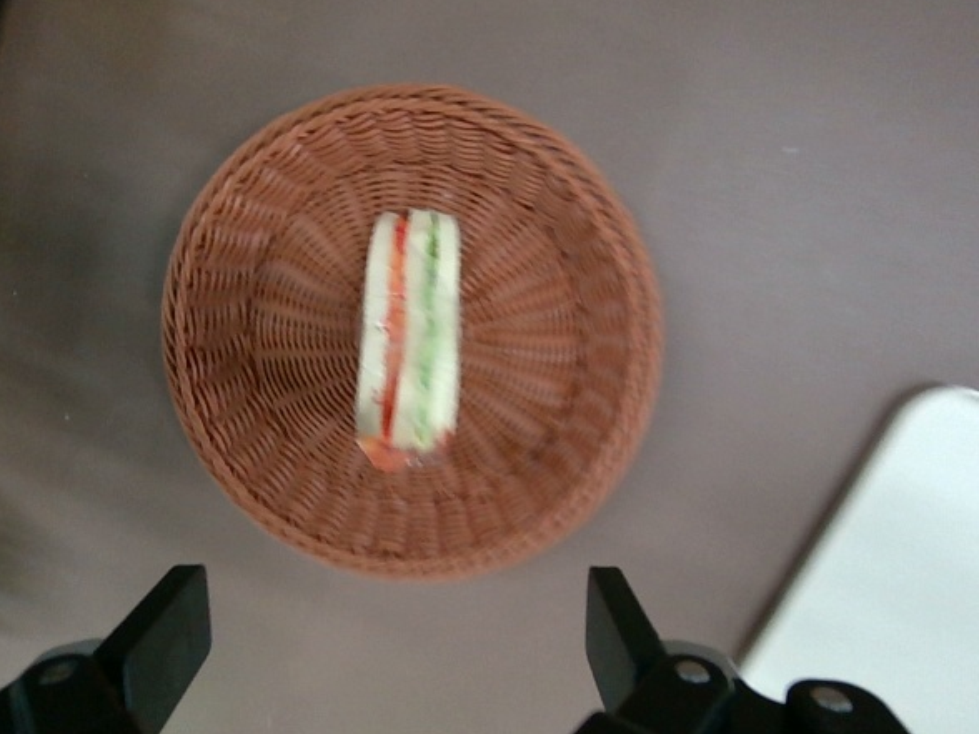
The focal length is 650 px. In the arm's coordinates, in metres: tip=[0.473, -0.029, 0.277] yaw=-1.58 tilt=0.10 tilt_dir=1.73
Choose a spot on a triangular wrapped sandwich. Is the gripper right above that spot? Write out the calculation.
Triangular wrapped sandwich: at (410, 362)
Spot straight below the gripper: (456, 411)
Gap right in the image: about -0.023 m
Gap up in the image: about 0.026 m
Image right, in the arm's axes = (cos(yaw), sin(yaw)) = (cos(-1.58), sin(-1.58)) = (-0.009, -1.000)
Image up, in the arm's axes = (-sin(yaw), cos(yaw)) = (1.000, -0.009)
Move = gap right * image right + gap up * image up = -0.023 * (-0.009, -1.000) + 0.026 * (1.000, -0.009) = (0.026, 0.023) m
Goal = tip + move = (0.473, -0.029) + (0.026, 0.023) = (0.499, -0.006) m
Length of the move = sqrt(0.026^2 + 0.023^2) = 0.035 m
Lined up (within 0.02 m)? 0.035 >= 0.02, so no
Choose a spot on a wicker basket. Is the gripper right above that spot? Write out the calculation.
Wicker basket: at (580, 393)
Spot straight below the gripper: (456, 411)
Gap right in the image: about 0.072 m
Gap up in the image: about -0.008 m, after correcting for the viewing angle (in raw pixels, the point is above the landing spot)
Image right, in the arm's axes = (cos(yaw), sin(yaw)) = (cos(-1.58), sin(-1.58)) = (-0.009, -1.000)
Image up, in the arm's axes = (-sin(yaw), cos(yaw)) = (1.000, -0.009)
Move = gap right * image right + gap up * image up = 0.072 * (-0.009, -1.000) + (-0.008) * (1.000, -0.009) = (-0.009, -0.072) m
Goal = tip + move = (0.473, -0.029) + (-0.009, -0.072) = (0.464, -0.101) m
Length of the move = sqrt((-0.009)^2 + (-0.072)^2) = 0.073 m
Lined up (within 0.02 m)? 0.073 >= 0.02, so no
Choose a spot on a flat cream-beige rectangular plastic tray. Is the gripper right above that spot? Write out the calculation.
Flat cream-beige rectangular plastic tray: at (898, 578)
Spot straight below the gripper: (456, 411)
Gap right in the image: about 0.289 m
Gap up in the image: about -0.137 m
Image right, in the arm's axes = (cos(yaw), sin(yaw)) = (cos(-1.58), sin(-1.58)) = (-0.009, -1.000)
Image up, in the arm's axes = (-sin(yaw), cos(yaw)) = (1.000, -0.009)
Move = gap right * image right + gap up * image up = 0.289 * (-0.009, -1.000) + (-0.137) * (1.000, -0.009) = (-0.140, -0.288) m
Goal = tip + move = (0.473, -0.029) + (-0.140, -0.288) = (0.333, -0.317) m
Length of the move = sqrt((-0.140)^2 + (-0.288)^2) = 0.320 m
Lined up (within 0.02 m)? 0.320 >= 0.02, so no
